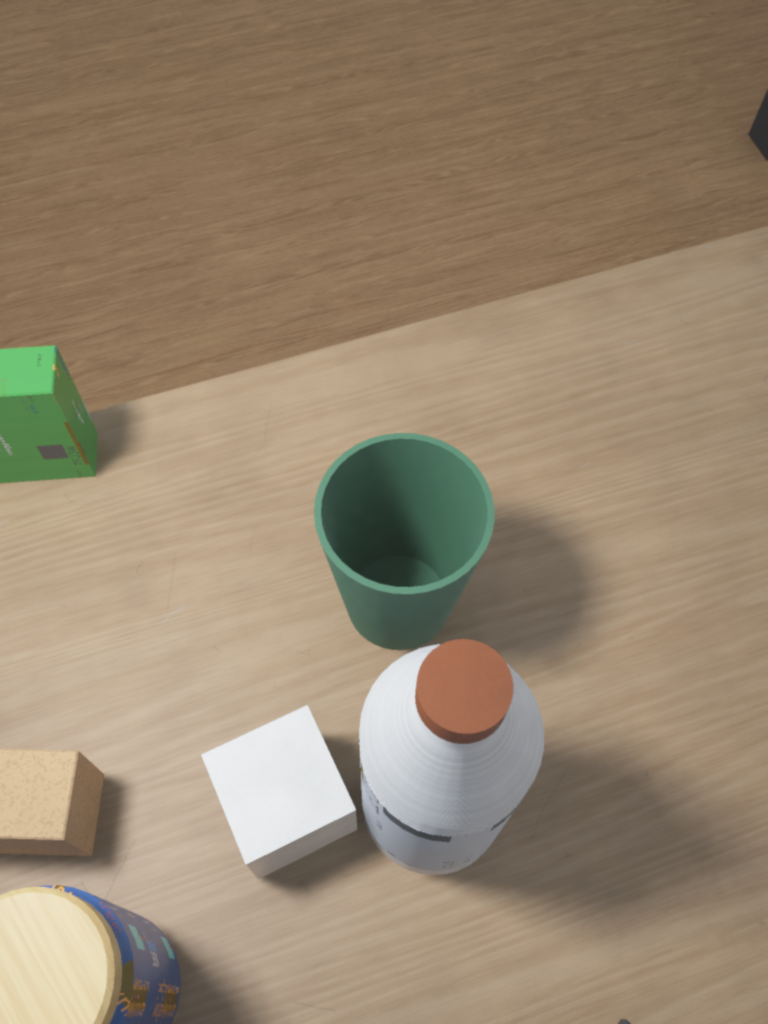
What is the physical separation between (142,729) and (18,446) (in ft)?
0.52

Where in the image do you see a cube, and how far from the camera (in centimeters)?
(281, 792), 42.3 centimeters

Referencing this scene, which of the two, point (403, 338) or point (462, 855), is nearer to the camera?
point (462, 855)

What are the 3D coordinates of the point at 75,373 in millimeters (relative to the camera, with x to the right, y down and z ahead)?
(-490, -220, 1582)

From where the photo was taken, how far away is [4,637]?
1.660 feet

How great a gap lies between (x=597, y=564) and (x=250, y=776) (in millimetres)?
216

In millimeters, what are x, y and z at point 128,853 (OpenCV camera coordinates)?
(-118, 157, 459)

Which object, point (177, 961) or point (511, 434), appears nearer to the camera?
point (177, 961)

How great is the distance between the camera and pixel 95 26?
6.403ft

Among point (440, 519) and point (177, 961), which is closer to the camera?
point (177, 961)

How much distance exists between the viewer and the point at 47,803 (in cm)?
42.2

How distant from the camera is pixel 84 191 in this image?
1.76 metres

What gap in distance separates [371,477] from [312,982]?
22.4cm

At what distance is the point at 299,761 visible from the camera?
0.43 metres

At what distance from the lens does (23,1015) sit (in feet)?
1.05

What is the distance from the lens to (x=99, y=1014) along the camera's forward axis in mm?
322

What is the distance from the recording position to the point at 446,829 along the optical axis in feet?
1.14

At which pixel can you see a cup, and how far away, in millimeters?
(402,534), 507 millimeters

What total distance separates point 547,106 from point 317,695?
5.408ft
